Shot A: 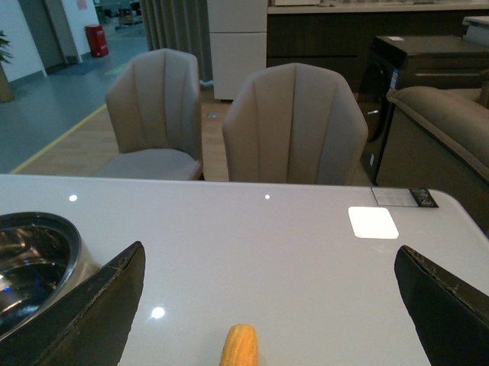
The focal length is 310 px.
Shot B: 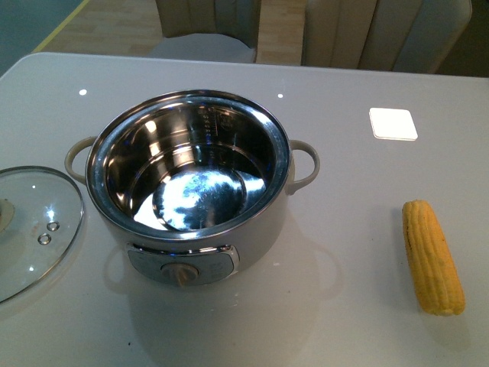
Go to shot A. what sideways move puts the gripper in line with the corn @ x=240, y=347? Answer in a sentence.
The left/right displacement of the corn @ x=240, y=347 relative to the tool tip is 0.5 inches left.
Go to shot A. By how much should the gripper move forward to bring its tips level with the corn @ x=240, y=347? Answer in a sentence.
Measured along the approach axis, the fingertips are short of the corn @ x=240, y=347 by 5.6 inches.
